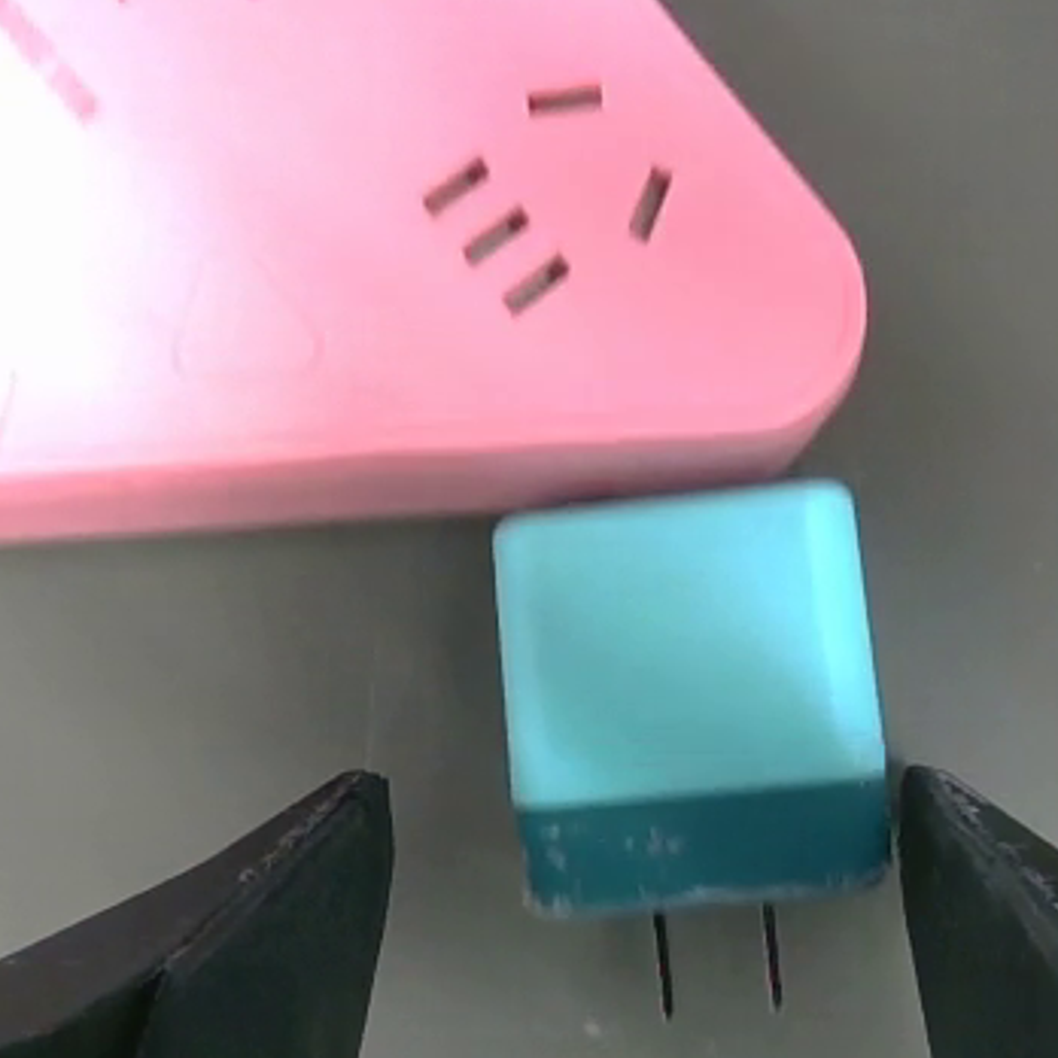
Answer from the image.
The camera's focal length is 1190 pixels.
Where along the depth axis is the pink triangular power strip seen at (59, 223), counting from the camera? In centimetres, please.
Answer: 11.2 centimetres
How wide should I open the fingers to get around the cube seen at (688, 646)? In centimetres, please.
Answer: 3.8 centimetres
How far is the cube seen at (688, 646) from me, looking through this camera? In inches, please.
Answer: 4.9 inches
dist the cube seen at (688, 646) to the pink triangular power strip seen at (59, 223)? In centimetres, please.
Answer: 7.4 centimetres
